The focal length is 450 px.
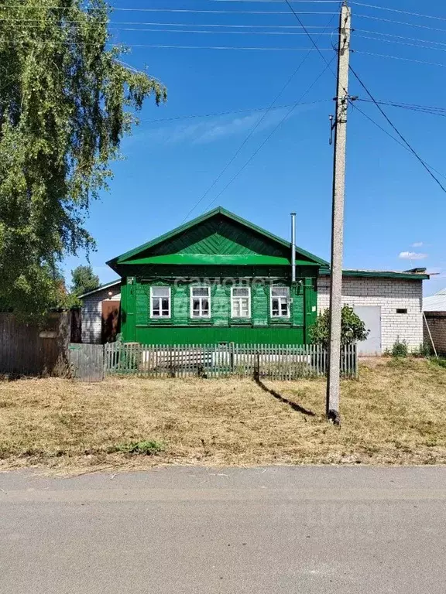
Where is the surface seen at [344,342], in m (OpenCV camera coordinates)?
(3.83, 1.43, 14.16)

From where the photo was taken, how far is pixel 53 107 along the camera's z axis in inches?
448

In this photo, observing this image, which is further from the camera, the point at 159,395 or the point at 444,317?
the point at 444,317

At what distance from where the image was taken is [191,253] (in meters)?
18.0

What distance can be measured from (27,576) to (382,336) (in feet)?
59.2

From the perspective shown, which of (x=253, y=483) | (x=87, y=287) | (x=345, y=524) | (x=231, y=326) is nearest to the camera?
(x=345, y=524)

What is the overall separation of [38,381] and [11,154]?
6.01 meters

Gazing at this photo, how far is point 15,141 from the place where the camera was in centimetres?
1070

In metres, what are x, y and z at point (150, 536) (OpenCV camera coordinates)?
(-0.60, 1.97, 3.68)

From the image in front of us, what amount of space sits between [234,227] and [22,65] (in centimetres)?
936

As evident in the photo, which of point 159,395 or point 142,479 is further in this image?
point 159,395

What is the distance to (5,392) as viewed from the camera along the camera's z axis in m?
10.7

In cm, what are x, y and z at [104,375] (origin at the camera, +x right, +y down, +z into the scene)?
(-346, 231, 1312)

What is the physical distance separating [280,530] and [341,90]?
727cm

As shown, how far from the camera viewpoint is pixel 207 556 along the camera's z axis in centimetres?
337

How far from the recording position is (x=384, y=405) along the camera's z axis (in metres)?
9.45

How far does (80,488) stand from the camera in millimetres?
4727

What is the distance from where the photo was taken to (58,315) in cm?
1348

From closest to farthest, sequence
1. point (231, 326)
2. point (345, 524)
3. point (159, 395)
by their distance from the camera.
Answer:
point (345, 524) → point (159, 395) → point (231, 326)

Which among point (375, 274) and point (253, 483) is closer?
point (253, 483)

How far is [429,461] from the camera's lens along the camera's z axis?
5.68m

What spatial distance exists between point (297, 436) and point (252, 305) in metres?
11.3

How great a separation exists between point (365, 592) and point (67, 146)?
484 inches
